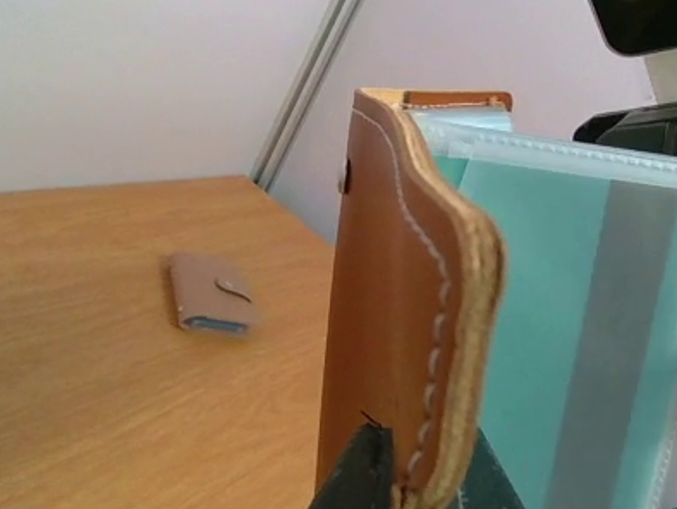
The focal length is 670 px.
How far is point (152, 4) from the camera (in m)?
0.70
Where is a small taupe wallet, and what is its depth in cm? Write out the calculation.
Pixel: (213, 298)
Edges: (174, 294), (250, 294)
Size in pixels = 250 - 174 = 76 px
Physical size ≈ 7.7 cm
Distance = focal length · physical size / size in pixels = 670 · 7.7 / 76 = 67.9 cm
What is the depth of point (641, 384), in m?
0.12
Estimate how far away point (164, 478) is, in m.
0.48
